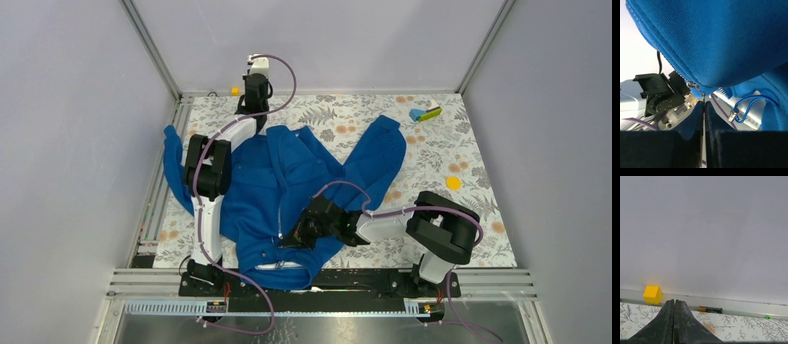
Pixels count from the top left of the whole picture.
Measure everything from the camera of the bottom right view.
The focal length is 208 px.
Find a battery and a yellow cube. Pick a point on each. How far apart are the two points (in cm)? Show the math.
Battery: pixel (710, 309), depth ≈ 35.7 cm
Yellow cube: pixel (652, 294), depth ≈ 38.0 cm
Offset in the image plane ≈ 10.5 cm
Depth offset = 38.0 − 35.7 = 2.3 cm
Straight-line distance = √(offset in the image plane² + depth offset²) = √(10.5² + 2.3²) = 10.7 cm
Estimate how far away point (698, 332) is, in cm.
8.5
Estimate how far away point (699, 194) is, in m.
0.22
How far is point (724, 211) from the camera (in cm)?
22.8
